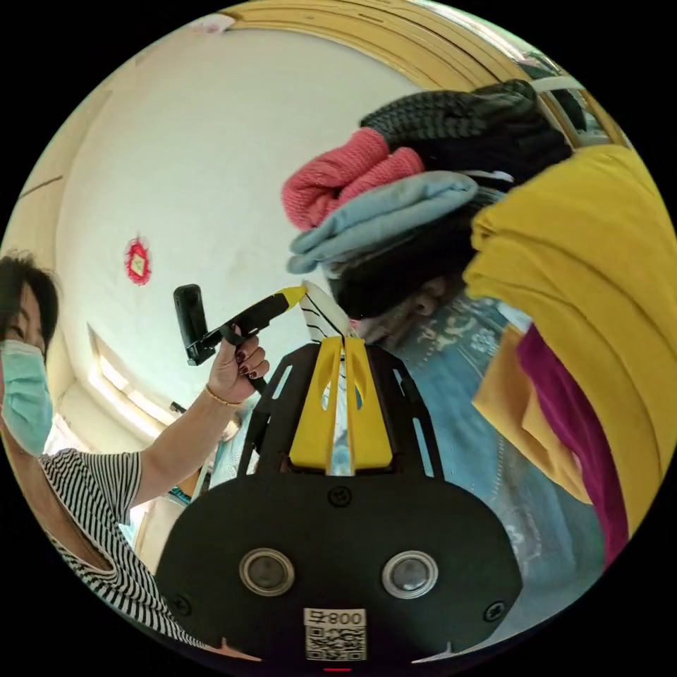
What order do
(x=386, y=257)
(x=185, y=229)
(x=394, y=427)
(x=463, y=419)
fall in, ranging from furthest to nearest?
(x=185, y=229)
(x=386, y=257)
(x=463, y=419)
(x=394, y=427)

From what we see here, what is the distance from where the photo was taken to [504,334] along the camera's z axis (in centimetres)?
25.6

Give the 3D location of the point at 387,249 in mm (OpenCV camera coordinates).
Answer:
(97, -182, 351)

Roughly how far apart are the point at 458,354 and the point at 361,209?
1.032 ft

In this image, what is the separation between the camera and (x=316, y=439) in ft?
0.21

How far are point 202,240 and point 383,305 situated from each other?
2.707 ft

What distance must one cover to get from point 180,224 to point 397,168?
2.964ft

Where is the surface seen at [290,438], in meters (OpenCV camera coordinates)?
(-0.017, 0.034, 0.064)

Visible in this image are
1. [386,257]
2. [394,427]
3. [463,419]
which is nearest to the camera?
[394,427]

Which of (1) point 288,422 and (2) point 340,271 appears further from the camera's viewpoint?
(2) point 340,271

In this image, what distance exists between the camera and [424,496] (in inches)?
1.68

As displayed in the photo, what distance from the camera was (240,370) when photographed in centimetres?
25.3

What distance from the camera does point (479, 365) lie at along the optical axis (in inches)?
10.89

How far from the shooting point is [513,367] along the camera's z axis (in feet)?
0.65

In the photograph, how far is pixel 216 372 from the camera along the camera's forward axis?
0.24 m

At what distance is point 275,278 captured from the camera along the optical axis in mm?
809

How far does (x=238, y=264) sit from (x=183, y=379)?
1049 mm

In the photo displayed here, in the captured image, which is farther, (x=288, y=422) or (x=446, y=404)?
(x=446, y=404)

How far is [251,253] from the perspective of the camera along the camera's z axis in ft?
2.43

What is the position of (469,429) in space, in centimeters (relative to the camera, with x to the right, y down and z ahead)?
(19.6, 12.7, 24.0)

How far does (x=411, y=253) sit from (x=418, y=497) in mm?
376

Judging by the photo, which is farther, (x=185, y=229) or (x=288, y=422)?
(x=185, y=229)

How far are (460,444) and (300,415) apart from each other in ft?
0.93
